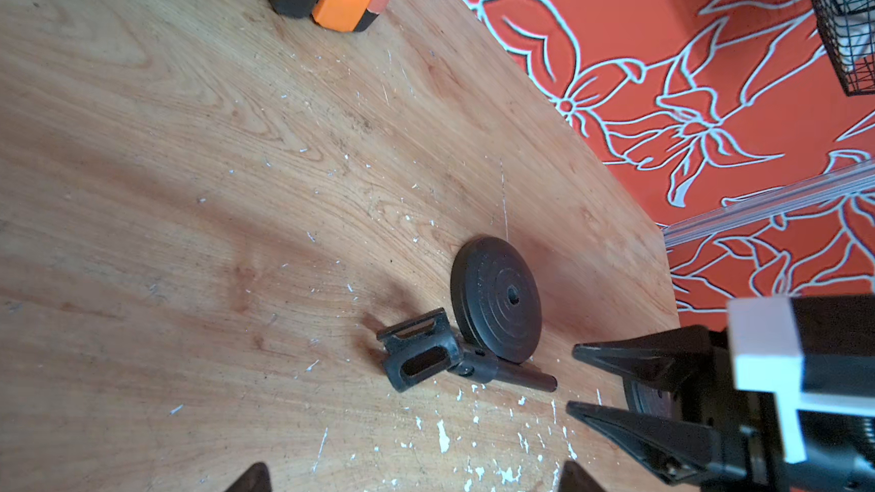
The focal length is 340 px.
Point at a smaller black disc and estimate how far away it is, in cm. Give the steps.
Position in the image: (494, 287)
Edges: (484, 236), (506, 359)
Apparent size = √((506 − 484)² + (359 − 236)²) = 125 px
Actual size ≈ 10.5 cm
Distance from the camera = focal length × actual size / apparent size = 340 × 10.5 / 125 = 28.6 cm
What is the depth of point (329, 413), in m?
0.199
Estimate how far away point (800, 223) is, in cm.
66.7
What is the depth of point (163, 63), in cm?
18.8
